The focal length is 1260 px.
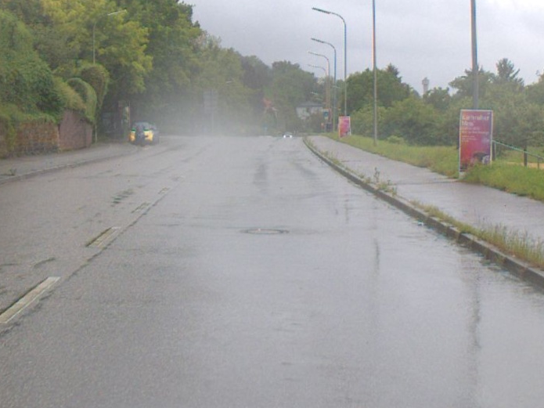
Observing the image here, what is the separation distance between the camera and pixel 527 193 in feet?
78.1

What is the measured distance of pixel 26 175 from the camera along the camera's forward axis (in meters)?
35.2

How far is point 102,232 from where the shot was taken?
1800 cm

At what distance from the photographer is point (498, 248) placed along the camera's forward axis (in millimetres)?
14938

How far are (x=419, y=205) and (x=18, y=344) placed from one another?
14.0 meters

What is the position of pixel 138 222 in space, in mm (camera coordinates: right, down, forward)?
(-2045, 263, 19531)

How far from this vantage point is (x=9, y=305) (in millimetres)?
10757

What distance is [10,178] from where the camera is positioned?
3242 centimetres

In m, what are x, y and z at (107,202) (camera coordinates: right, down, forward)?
(-3.19, -0.04, 24.63)

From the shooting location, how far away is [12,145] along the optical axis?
47683 millimetres

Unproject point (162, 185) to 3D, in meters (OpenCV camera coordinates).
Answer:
(-2.70, -0.44, 31.11)

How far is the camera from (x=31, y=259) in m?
14.4

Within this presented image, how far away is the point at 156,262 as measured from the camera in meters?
14.1

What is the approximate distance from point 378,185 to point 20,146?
966 inches
